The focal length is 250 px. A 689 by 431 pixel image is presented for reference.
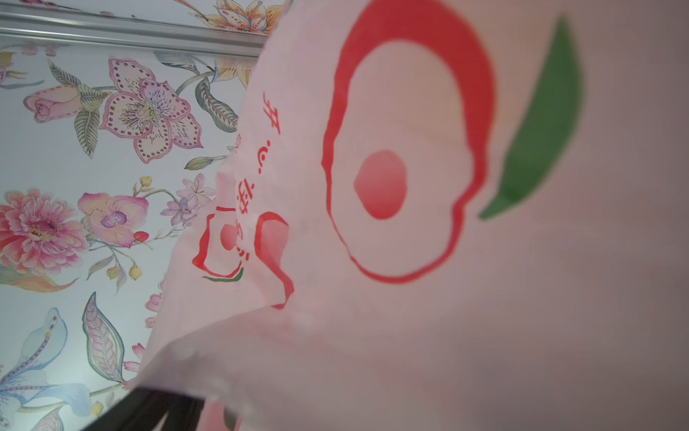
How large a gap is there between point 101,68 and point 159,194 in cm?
21.1

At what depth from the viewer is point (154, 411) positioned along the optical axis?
6.5 centimetres

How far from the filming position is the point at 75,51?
369 millimetres

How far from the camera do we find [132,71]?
0.402 metres

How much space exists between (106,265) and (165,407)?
509 mm

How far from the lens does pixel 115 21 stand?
0.363m

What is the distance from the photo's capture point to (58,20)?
0.339m

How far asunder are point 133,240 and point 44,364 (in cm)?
22.6

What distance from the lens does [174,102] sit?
433mm

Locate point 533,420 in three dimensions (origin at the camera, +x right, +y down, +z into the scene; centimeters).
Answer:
(4.7, 4.8, 6.7)

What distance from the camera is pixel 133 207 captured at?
0.426 m

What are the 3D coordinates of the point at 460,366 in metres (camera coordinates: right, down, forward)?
(0.037, 0.046, 0.085)

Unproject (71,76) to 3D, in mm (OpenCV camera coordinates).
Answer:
(-444, -211, 370)

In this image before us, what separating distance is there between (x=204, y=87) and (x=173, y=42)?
7.6 centimetres

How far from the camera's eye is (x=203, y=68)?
1.461ft

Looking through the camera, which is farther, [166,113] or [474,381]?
[166,113]

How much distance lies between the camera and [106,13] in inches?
13.93

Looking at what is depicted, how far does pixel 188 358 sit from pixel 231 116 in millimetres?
489

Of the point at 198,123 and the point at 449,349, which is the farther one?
the point at 198,123

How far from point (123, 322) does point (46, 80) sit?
396mm
